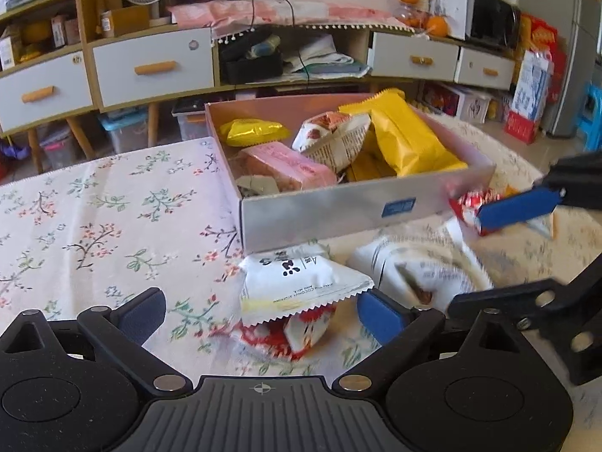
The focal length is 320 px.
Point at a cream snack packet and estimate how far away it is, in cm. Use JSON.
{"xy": [331, 138], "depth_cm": 26.8}
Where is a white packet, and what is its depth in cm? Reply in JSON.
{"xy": [294, 280], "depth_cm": 15.5}
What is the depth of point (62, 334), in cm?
7.7
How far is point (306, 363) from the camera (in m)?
0.16
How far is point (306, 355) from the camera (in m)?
0.17
